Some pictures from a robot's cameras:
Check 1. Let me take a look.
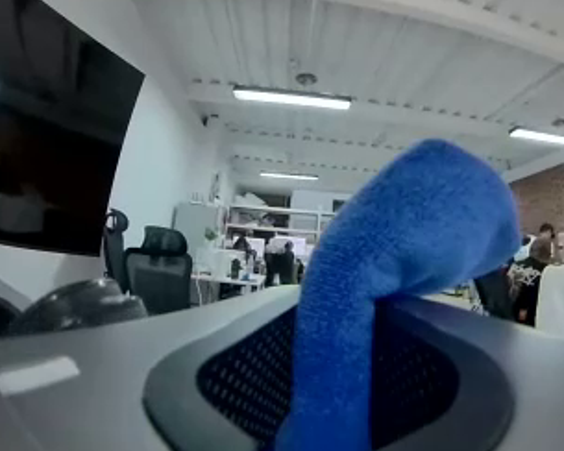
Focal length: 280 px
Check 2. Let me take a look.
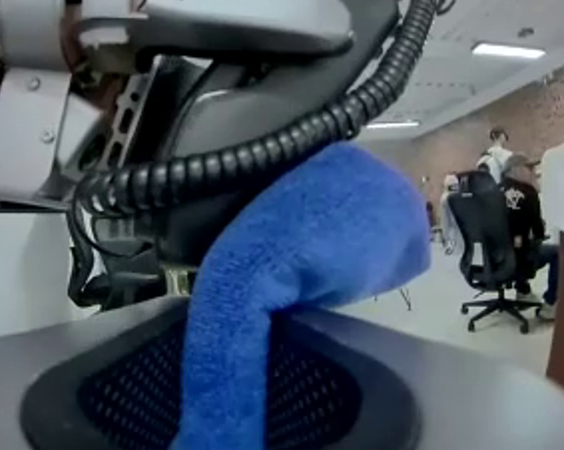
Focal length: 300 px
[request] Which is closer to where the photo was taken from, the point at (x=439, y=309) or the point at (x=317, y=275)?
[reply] the point at (x=317, y=275)
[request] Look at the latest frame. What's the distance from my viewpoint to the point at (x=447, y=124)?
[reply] ~5.15 m
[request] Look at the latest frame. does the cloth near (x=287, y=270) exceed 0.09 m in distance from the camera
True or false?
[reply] false
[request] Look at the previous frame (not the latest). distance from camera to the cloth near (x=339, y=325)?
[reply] ~0.09 m
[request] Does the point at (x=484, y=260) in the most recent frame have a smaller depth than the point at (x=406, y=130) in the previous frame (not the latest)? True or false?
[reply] true
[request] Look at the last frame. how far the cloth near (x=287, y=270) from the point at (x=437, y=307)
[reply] ~3.02 m
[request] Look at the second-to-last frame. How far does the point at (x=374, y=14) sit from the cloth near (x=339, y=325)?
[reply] ~2.34 m
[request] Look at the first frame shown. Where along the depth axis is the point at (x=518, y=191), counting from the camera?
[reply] ~3.83 m
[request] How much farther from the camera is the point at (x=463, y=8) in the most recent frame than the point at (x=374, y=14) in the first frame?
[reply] 0.80 m
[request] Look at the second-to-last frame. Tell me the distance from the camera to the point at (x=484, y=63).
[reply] ~1.87 m
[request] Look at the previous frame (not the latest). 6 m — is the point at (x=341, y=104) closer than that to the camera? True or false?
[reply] true
